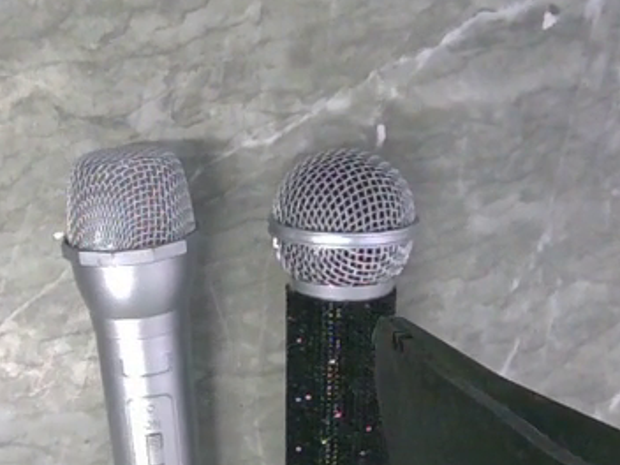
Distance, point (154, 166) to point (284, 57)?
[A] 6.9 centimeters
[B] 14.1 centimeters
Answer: A
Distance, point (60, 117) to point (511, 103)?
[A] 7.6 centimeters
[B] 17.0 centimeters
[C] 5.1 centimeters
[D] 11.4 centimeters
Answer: B
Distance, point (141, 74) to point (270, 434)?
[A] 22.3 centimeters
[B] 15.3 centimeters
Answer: B
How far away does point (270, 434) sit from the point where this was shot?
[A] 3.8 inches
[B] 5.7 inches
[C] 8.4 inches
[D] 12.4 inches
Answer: D
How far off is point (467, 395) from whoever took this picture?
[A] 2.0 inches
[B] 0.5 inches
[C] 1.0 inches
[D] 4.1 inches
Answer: D
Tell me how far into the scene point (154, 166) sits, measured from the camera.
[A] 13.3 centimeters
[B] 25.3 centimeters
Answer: B
